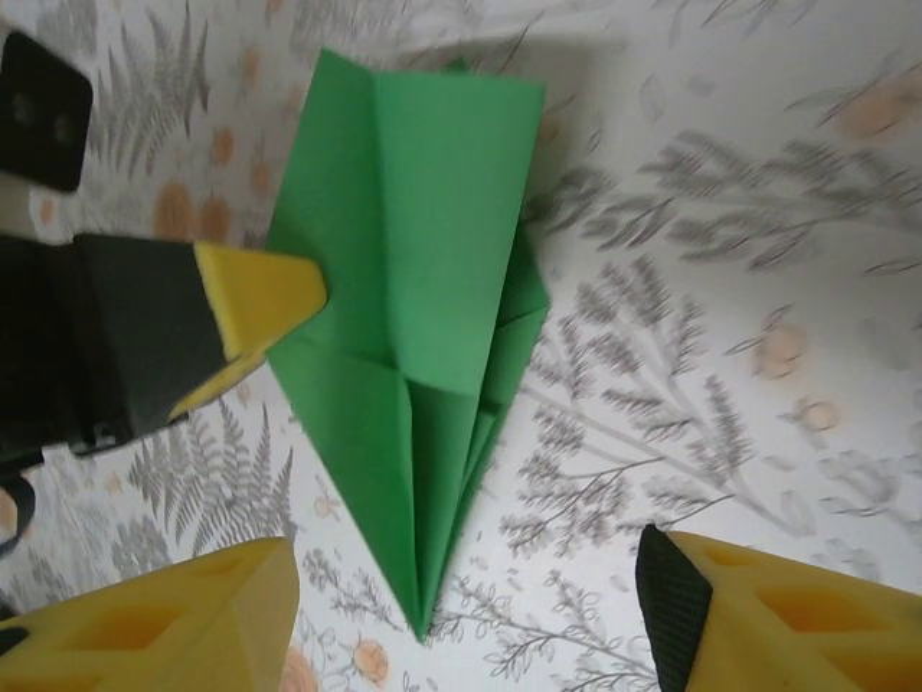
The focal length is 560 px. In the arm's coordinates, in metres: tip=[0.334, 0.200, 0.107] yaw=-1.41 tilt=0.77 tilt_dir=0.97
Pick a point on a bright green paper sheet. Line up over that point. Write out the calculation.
Bright green paper sheet: pixel (401, 193)
Spot straight below the gripper: (643, 477)
Gap right in the picture ≈ -0.067 m
Gap up in the picture ≈ 0.092 m
Picture right, in the arm's axes = (cos(yaw), sin(yaw)) = (cos(-1.41), sin(-1.41)) = (0.160, -0.987)
Picture up, in the arm's axes = (-sin(yaw), cos(yaw)) = (0.987, 0.160)
Move = gap right × picture right + gap up × picture up = -0.067 × (0.160, -0.987) + 0.092 × (0.987, 0.160) = (0.080, 0.081) m
New position = tip + move = (0.334, 0.200) + (0.080, 0.081) = (0.414, 0.281) m
Length of the move = √(0.080² + 0.081²) = 0.114 m
Lined up already (within 0.02 m)? 0.114 ≥ 0.02, so no
